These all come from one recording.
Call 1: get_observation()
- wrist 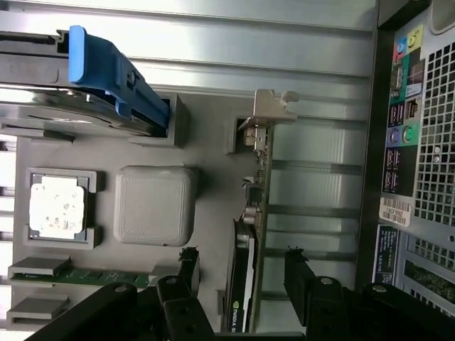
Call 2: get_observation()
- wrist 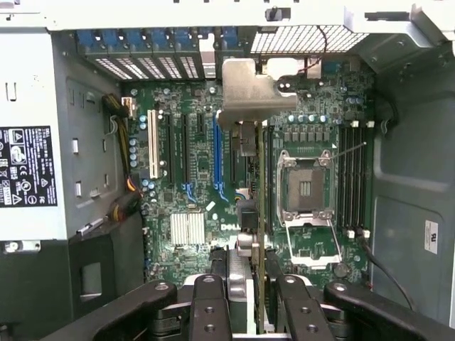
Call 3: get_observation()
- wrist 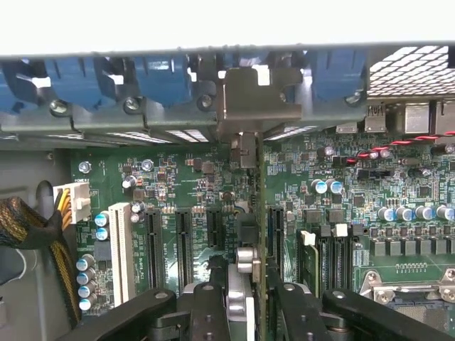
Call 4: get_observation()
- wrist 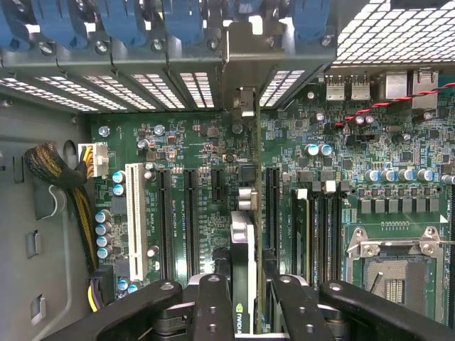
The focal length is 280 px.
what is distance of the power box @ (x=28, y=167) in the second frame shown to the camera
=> Depth: 8.6 inches.
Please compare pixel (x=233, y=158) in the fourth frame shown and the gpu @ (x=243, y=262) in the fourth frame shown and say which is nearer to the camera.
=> Pretty sure it's the gpu @ (x=243, y=262) in the fourth frame shown.
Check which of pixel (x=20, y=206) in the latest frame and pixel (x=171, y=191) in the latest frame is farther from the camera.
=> Pixel (x=171, y=191) in the latest frame is further away.
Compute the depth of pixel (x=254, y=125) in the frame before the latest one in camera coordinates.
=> 3.4 inches or so.
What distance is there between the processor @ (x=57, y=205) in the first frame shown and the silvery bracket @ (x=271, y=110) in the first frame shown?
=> Roughly 7.6 inches in a straight line.
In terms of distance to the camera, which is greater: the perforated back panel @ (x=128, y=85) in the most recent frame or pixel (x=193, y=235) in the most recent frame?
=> Pixel (x=193, y=235) in the most recent frame lies farther out.
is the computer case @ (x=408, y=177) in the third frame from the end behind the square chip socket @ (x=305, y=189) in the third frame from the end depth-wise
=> No
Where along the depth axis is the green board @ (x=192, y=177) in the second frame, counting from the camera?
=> 14.5 inches, roughly.
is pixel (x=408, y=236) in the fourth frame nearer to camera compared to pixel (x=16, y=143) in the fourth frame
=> No
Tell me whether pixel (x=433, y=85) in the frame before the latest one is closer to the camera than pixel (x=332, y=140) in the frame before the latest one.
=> Yes
